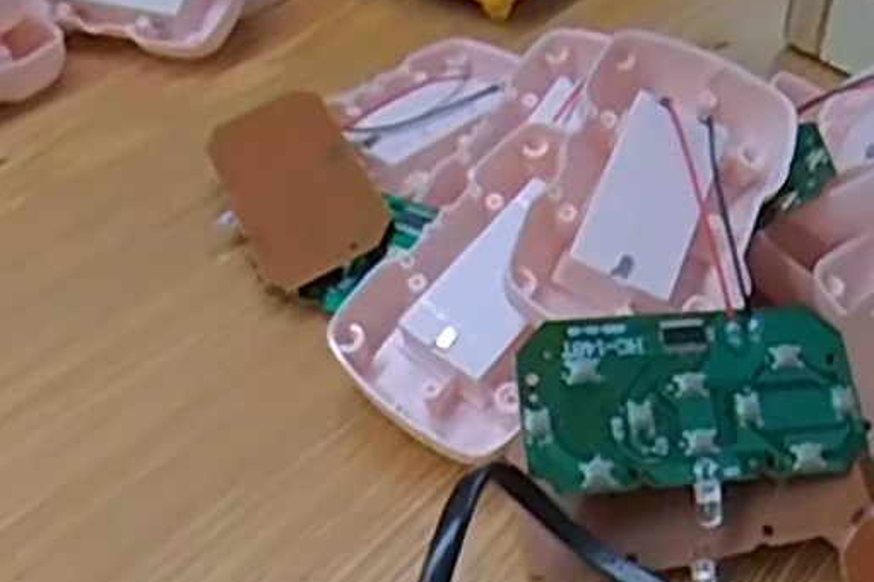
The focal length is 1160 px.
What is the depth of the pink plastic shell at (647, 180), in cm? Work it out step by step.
Edges: (647, 31), (537, 324)
Actual span ≈ 7.8 cm
Span in the image = sqrt((647 - 537)^2 + (324 - 31)^2) = 313 px
Distance from the camera = focal length * actual span / span in the image = 1160 * 7.8 / 313 = 28.9 cm
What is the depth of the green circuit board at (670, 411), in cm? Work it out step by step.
Edges: (519, 412), (856, 392)
Actual span ≈ 7.3 cm
Span in the image = sqrt((856 - 519)^2 + (412 - 392)^2) = 338 px
Distance from the camera = focal length * actual span / span in the image = 1160 * 7.3 / 338 = 25.1 cm
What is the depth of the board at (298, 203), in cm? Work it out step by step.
Edges: (260, 104), (339, 268)
Actual span ≈ 5.2 cm
Span in the image = sqrt((339 - 260)^2 + (268 - 104)^2) = 182 px
Distance from the camera = focal length * actual span / span in the image = 1160 * 5.2 / 182 = 33.1 cm
